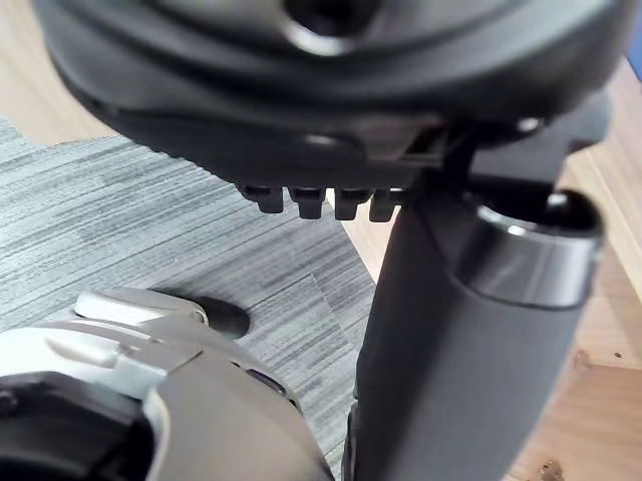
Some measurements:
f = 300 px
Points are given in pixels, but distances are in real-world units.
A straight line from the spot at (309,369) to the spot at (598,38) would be 60.7 centimetres long.
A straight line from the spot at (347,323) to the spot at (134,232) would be 43.0 centimetres long.
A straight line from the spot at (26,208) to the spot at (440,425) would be 69.3 centimetres long.
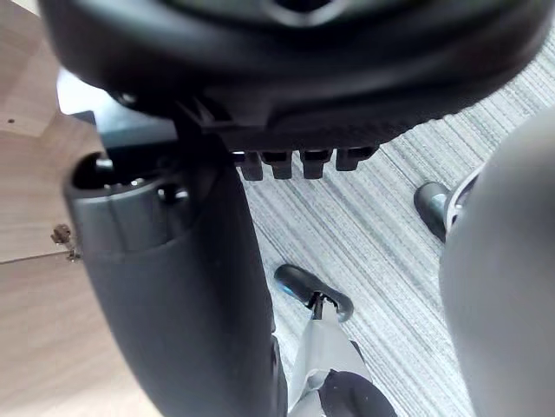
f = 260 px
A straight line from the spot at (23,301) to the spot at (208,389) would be 57.7 centimetres long.
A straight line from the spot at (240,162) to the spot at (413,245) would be 52.1 centimetres long.
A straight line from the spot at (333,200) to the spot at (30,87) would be 68.0 centimetres long.
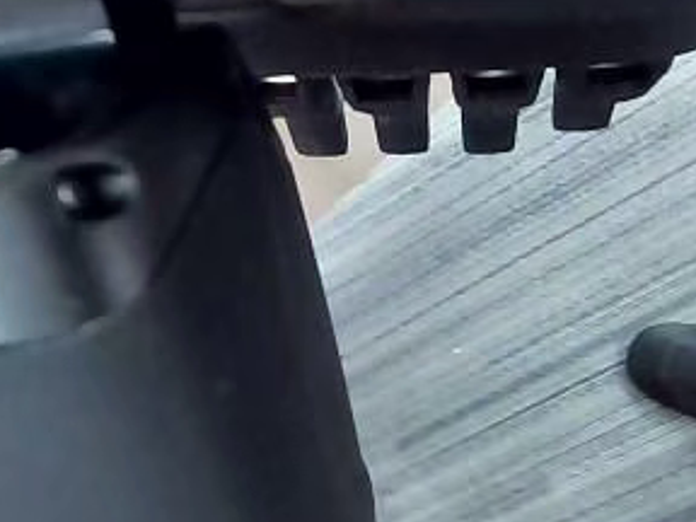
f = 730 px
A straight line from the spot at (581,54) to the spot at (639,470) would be 54.2 centimetres long.
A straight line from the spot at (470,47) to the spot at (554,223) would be 55.1 centimetres long.
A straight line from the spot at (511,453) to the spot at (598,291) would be 15.1 centimetres long.
